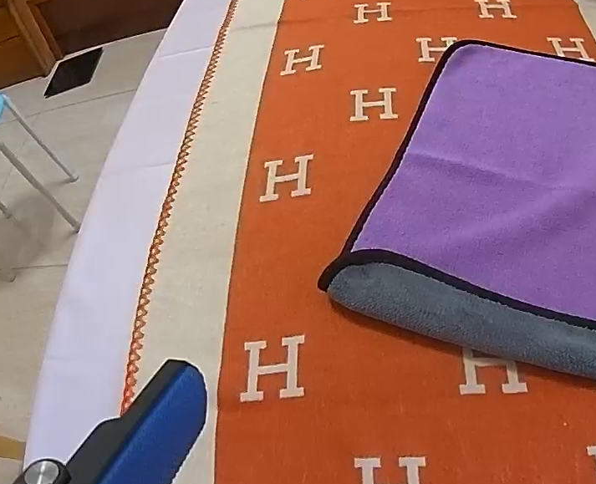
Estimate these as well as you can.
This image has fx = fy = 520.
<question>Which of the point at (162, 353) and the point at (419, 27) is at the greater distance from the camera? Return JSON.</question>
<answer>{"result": "point at (419, 27)"}</answer>
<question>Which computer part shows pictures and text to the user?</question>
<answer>The monitor</answer>
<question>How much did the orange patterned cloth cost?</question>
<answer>The photo doesn't show what the orange cloth cost, so I can't tell.</answer>
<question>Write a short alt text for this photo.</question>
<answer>A purple and grey cloth with black edging lies on an orange and cream cloth patterned with the letter H.</answer>
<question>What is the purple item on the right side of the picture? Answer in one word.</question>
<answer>Towel</answer>
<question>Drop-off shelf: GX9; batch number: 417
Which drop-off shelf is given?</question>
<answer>Shelf GX9</answer>
